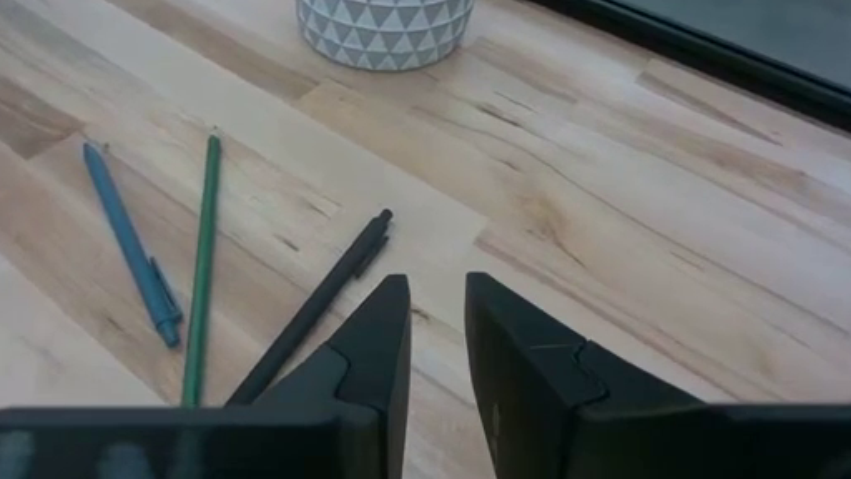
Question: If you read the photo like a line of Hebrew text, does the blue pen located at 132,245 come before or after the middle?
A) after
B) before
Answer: A)

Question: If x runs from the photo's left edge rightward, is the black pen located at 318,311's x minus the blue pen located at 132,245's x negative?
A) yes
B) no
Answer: B)

